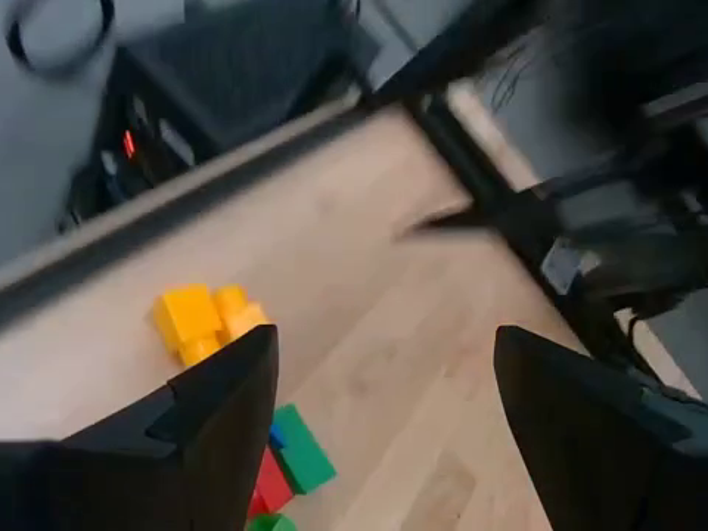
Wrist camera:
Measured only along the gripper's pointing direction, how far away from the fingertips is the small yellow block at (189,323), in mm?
Something like 199 millimeters.
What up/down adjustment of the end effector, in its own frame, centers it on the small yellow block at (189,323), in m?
You'd move 0.091 meters down.
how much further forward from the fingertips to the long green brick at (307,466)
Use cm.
17.7 centimeters more.
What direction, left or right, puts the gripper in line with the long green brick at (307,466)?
Looks like left.
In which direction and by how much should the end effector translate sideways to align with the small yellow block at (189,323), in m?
From here, 0.118 meters left.
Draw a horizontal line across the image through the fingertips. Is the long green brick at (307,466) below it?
Yes.
